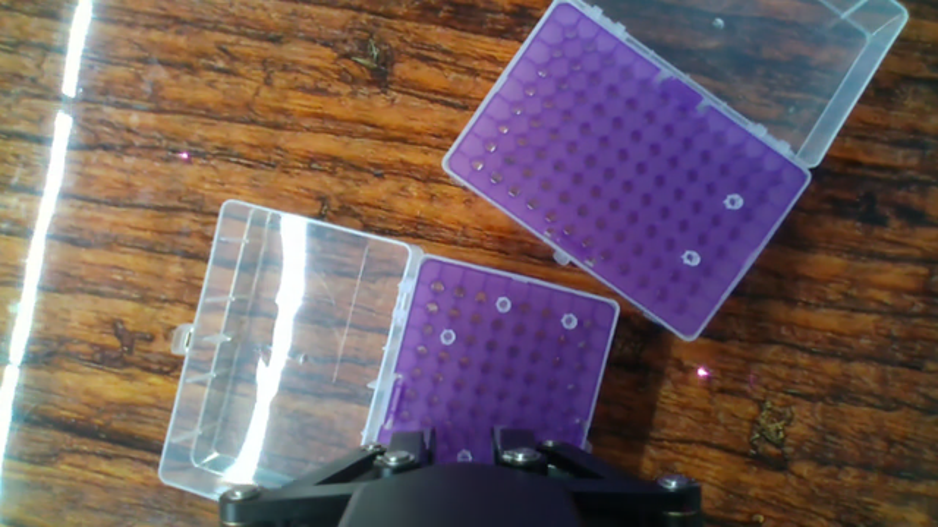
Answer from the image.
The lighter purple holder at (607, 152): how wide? 8.5cm.
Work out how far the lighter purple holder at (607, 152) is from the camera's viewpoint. 25.9cm.
